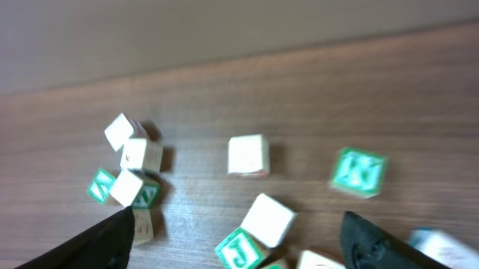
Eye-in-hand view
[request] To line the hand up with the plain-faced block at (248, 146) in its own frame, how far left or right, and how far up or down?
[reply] Right: 9 mm / down: 27 mm.
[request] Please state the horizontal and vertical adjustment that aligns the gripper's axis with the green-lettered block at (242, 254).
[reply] Right: 4 mm / down: 91 mm.
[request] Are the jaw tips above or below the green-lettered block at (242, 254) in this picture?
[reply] Above.
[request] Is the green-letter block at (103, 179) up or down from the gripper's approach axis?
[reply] Down.
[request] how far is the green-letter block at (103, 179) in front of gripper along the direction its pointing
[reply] About 136 mm.
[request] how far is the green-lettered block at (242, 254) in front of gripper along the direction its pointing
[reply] About 59 mm.
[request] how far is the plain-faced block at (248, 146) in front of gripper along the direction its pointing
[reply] About 116 mm.
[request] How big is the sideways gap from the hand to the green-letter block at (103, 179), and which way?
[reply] Left: 140 mm.
